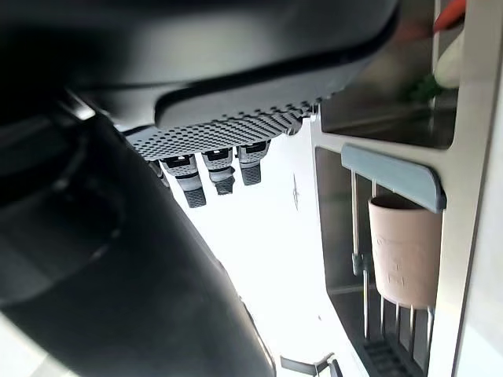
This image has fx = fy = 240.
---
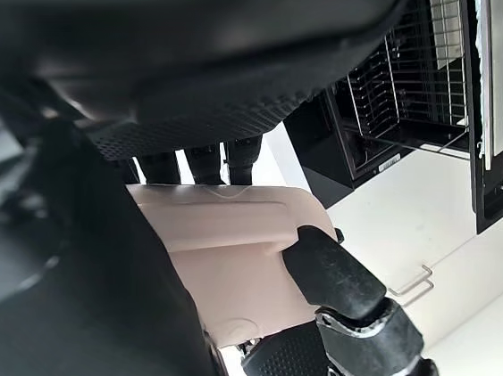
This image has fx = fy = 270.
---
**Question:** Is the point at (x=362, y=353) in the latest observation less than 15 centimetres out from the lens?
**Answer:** Yes.

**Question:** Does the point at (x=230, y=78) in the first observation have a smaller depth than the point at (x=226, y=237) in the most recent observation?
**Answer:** Yes.

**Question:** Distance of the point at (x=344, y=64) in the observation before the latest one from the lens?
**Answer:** 6.5 centimetres.

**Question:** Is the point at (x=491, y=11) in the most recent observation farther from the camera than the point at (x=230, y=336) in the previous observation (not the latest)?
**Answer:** Yes.

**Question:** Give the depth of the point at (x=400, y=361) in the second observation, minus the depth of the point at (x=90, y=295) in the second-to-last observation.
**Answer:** 4.6 centimetres.

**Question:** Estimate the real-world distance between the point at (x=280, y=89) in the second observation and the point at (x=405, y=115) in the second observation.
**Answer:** 56.2 centimetres.

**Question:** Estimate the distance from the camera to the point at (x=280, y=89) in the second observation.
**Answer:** 6.5 centimetres.

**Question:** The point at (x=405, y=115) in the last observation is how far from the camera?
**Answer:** 53.5 centimetres.

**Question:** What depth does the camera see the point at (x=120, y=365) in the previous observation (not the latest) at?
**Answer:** 6.0 centimetres.

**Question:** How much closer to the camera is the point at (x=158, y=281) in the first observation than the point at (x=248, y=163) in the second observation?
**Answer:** 7.1 centimetres.

